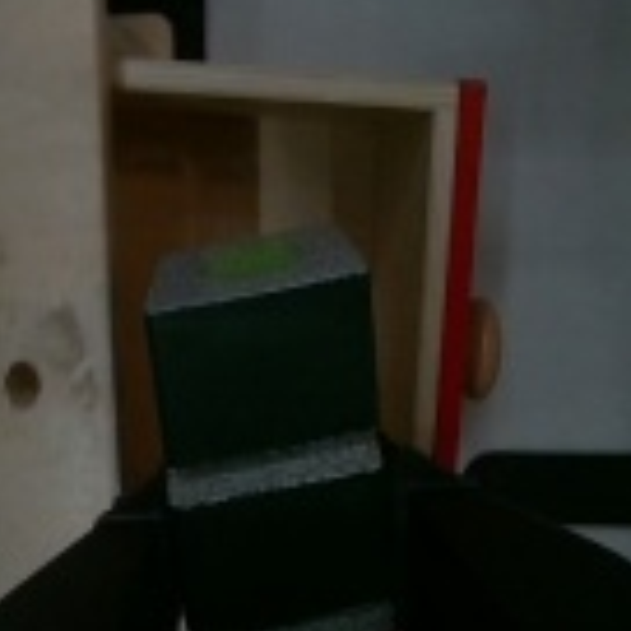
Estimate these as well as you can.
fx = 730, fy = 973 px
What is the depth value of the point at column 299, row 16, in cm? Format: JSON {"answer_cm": 25.9}
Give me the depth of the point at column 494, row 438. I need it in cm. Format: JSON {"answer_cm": 28.2}
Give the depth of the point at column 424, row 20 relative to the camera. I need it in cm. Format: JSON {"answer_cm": 26.0}
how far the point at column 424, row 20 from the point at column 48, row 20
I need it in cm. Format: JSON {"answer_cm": 14.9}
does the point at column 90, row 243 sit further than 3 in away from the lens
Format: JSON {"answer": true}
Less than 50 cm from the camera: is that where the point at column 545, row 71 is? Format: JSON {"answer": true}
